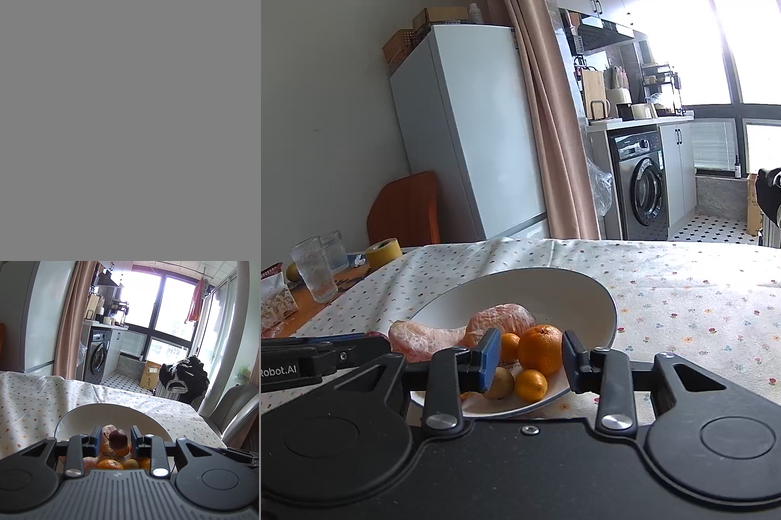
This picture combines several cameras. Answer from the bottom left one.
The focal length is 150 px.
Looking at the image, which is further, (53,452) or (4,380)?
(4,380)

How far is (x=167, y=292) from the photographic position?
2.251 m

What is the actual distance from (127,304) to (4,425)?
281.6 cm

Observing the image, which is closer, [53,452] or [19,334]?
[53,452]

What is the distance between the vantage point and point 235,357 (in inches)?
39.55

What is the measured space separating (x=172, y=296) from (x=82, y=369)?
6.946 ft

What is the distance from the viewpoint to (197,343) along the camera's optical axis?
92.00 inches

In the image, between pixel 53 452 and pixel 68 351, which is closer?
pixel 53 452

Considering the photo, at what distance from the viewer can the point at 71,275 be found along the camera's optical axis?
821mm

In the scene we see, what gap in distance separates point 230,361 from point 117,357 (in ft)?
6.709

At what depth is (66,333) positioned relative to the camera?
1035 millimetres

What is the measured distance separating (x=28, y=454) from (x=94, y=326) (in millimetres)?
1667

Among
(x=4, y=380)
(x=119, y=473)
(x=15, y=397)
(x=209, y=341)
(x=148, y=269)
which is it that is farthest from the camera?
(x=148, y=269)

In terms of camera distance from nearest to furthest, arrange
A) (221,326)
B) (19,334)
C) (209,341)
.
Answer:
(19,334)
(221,326)
(209,341)

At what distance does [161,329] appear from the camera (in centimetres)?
257.1

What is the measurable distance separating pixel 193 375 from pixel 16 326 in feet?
4.320

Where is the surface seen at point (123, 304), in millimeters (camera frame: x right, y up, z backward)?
(-77, 1628, -2478)

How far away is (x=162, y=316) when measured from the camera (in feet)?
8.101

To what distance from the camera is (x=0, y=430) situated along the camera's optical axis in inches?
7.43

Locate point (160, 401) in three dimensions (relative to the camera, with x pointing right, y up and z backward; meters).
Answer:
(0.107, -0.037, -0.500)

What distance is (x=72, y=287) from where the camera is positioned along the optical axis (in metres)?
0.877

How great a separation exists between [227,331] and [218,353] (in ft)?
0.854

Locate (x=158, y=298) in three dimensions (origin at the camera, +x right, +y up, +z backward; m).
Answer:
(0.565, 1.688, -2.332)
